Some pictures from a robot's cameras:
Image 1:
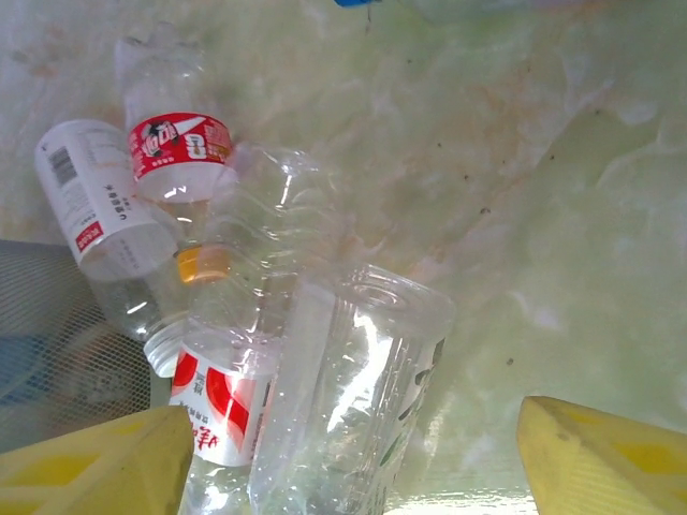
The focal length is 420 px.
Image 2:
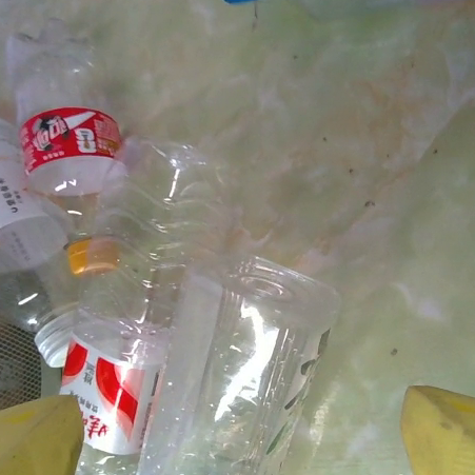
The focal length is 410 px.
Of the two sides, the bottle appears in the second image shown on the left.
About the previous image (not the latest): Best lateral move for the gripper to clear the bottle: right.
